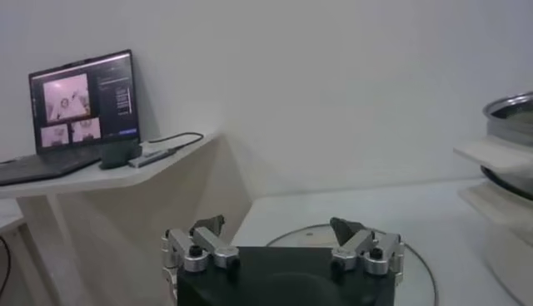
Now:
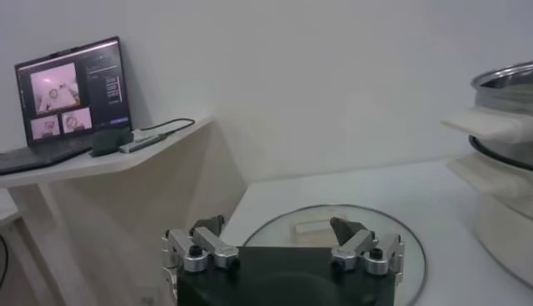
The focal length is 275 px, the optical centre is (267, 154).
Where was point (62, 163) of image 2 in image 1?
[71, 175]
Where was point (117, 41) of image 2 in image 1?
[129, 54]
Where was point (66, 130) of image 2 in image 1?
[75, 140]
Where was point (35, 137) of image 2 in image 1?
[44, 145]
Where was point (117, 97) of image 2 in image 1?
[126, 109]
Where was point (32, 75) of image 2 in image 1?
[44, 84]
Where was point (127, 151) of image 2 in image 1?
[136, 166]
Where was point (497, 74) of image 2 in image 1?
[509, 101]
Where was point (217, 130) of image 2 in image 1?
[225, 144]
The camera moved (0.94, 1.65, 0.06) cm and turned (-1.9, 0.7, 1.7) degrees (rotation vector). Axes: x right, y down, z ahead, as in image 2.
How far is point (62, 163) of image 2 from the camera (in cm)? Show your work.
In image 1: (71, 175)
Lens distortion: small
Corrected for the turn = (71, 175) rotated by (1.9, -0.7, -1.7) degrees = (67, 172)
Shift in y = 172 - 163 = 9 px, too small to triangulate
Estimated depth ≈ 50.8 cm
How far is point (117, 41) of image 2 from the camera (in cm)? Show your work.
In image 1: (129, 54)
Lens distortion: small
Corrected for the turn = (129, 54) rotated by (1.9, -0.7, -1.7) degrees = (120, 47)
Shift in y = 47 - 41 = 6 px, too small to triangulate
Estimated depth ≈ 72.2 cm
